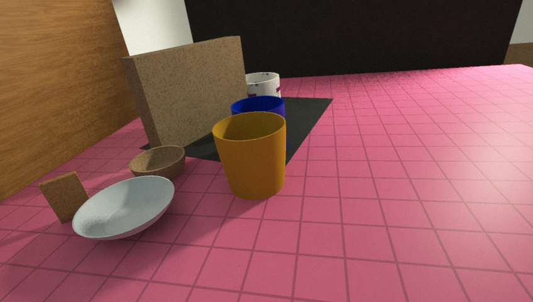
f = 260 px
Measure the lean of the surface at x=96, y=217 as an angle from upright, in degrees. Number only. 49
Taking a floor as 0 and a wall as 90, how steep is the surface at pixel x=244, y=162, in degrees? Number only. 85
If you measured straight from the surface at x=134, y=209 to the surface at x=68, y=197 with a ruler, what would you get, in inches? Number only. 3.0
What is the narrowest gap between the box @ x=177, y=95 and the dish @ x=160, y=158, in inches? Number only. 0.6
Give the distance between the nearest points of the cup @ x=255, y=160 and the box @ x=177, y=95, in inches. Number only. 5.6
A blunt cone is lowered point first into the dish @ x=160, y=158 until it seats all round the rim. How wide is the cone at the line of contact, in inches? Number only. 2.8
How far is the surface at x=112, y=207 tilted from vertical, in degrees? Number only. 51
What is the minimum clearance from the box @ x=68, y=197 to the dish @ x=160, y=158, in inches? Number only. 2.2
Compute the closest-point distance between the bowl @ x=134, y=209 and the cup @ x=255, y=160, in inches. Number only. 2.4
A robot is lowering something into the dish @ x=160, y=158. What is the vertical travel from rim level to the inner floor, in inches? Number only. 0.9
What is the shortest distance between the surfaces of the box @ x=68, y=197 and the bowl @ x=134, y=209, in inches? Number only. 0.5
